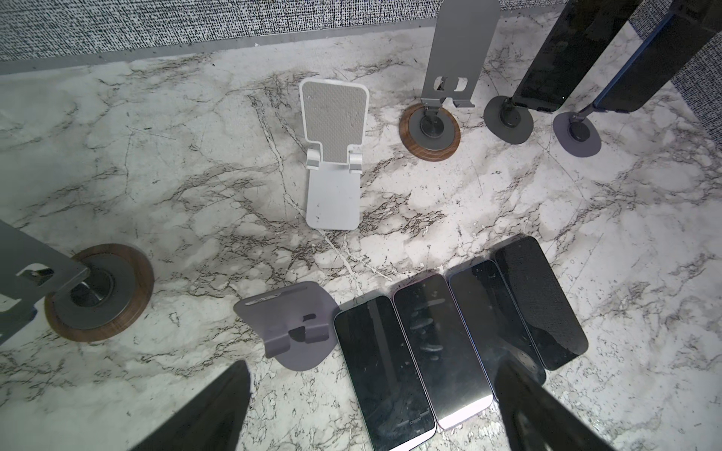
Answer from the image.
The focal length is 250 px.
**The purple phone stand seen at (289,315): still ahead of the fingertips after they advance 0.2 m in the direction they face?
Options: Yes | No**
No

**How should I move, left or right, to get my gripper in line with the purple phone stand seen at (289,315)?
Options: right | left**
left

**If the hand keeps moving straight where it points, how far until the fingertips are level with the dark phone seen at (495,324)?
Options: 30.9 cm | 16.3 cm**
16.3 cm

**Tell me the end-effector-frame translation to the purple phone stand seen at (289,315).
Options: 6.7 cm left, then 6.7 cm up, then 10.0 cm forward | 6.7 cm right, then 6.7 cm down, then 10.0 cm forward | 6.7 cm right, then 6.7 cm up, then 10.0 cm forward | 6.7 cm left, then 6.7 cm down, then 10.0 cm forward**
6.7 cm left, then 6.7 cm down, then 10.0 cm forward

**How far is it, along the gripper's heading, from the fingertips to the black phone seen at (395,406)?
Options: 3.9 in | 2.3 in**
3.9 in

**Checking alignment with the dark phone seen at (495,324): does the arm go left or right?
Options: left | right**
right

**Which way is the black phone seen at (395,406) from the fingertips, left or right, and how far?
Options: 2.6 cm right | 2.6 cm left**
2.6 cm right

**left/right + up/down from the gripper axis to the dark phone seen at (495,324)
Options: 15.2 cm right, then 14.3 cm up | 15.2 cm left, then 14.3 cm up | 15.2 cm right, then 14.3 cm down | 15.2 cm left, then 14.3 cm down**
15.2 cm right, then 14.3 cm down

